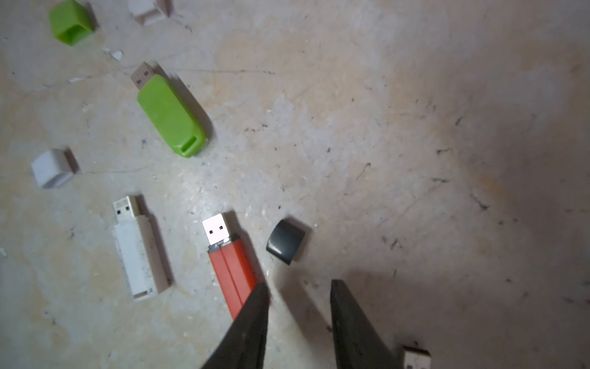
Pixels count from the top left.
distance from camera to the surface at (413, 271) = 10 cm
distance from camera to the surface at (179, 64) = 12 cm
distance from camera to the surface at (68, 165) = 13 cm
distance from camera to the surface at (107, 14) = 13 cm
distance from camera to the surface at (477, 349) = 10 cm
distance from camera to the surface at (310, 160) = 11 cm
